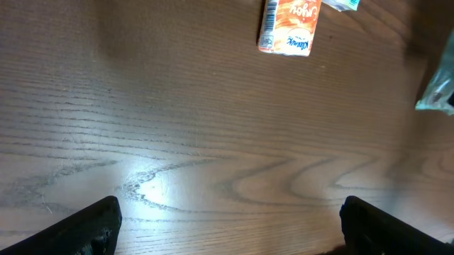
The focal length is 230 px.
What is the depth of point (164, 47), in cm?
21.6
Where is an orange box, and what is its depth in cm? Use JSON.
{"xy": [291, 15], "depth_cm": 22.0}
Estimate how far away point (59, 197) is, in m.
0.22
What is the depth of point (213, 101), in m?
0.25
